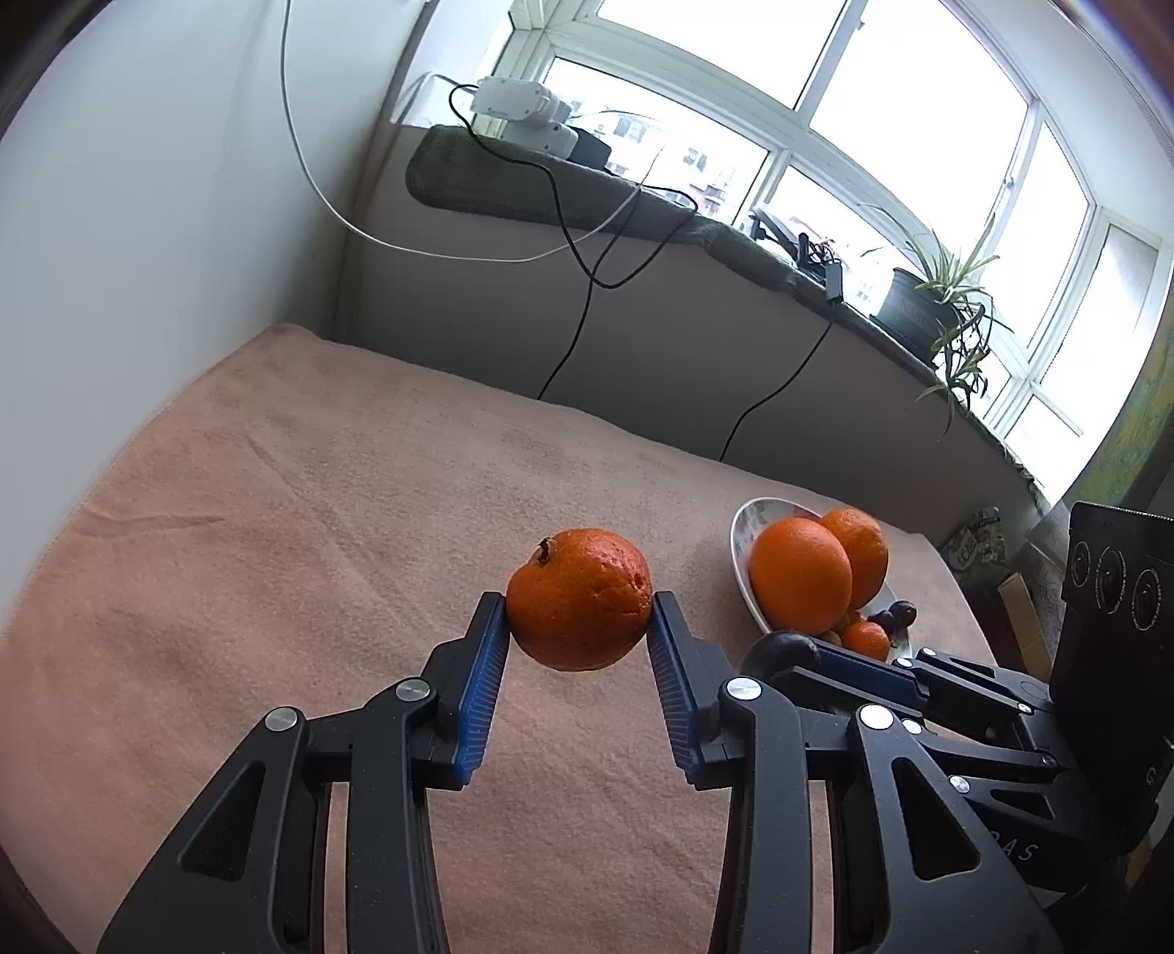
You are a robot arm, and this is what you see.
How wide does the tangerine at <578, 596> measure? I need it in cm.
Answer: 3.8 cm
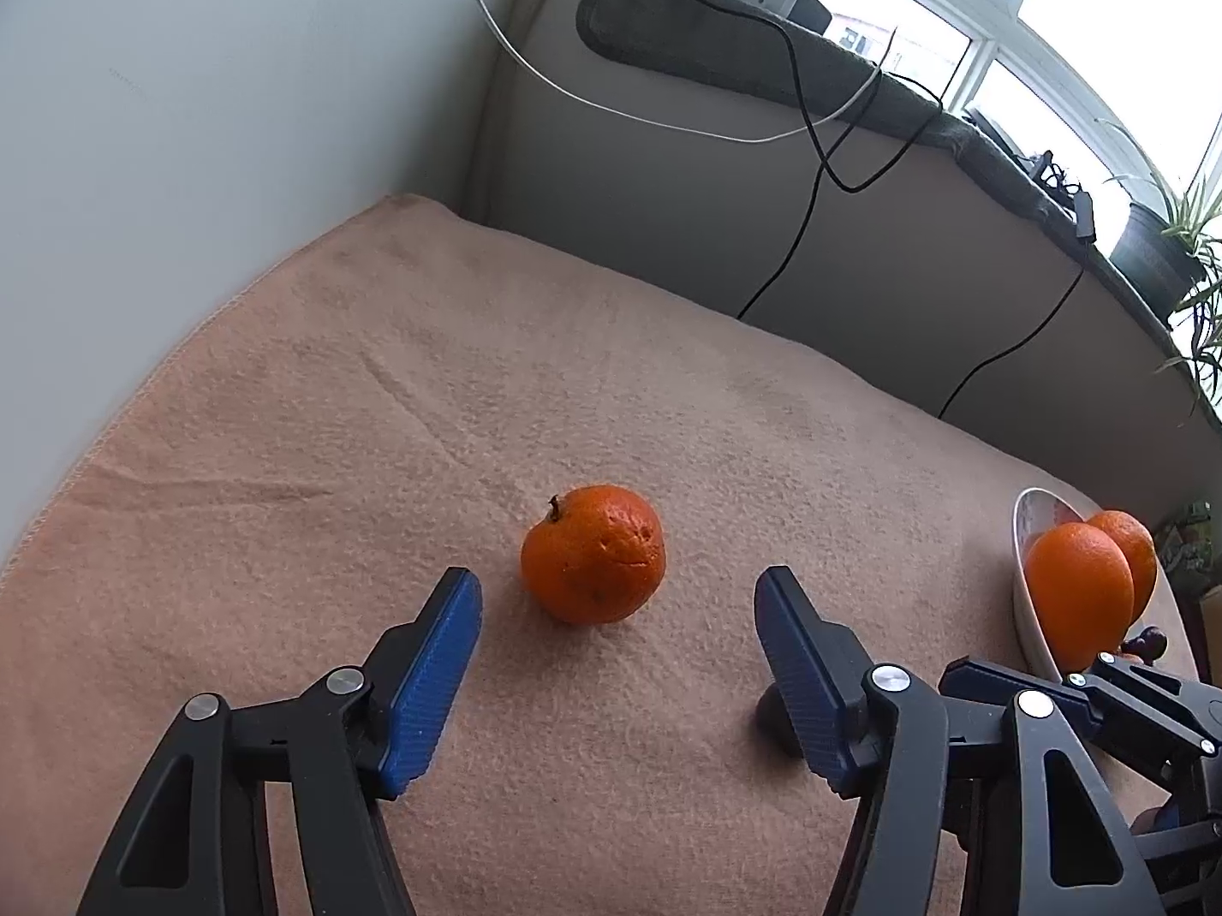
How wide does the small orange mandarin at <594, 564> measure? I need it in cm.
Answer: 3.9 cm
